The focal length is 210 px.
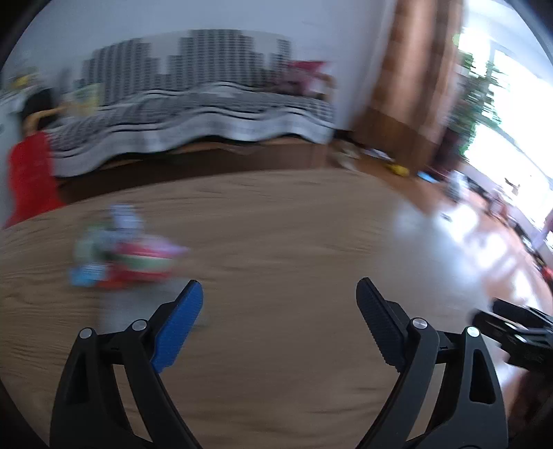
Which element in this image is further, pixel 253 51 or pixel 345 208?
pixel 253 51

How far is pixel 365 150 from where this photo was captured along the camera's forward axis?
1.89 m

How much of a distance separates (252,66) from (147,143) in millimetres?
889

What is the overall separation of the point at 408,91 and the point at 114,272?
2228 millimetres

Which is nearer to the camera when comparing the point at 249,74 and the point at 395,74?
the point at 249,74

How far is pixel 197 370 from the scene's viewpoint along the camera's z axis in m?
0.15

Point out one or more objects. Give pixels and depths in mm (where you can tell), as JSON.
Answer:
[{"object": "striped cover", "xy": [194, 121], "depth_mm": 740}, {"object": "table", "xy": [294, 225], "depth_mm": 306}, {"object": "bright window", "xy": [512, 114]}]

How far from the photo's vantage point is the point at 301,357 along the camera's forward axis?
0.17 meters

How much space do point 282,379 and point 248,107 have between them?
3.031 feet

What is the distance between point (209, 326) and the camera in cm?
18.2

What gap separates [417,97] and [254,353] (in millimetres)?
2084

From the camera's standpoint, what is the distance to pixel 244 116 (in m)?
0.81

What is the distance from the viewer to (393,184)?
56.36 inches

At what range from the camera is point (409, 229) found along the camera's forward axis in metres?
0.34

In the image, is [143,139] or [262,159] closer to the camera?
[143,139]

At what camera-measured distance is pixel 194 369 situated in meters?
0.15

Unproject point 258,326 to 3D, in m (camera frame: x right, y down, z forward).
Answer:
(-0.019, 0.102, 0.191)

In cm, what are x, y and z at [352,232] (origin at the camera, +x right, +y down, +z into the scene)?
(11.5, 1.4, 31.0)
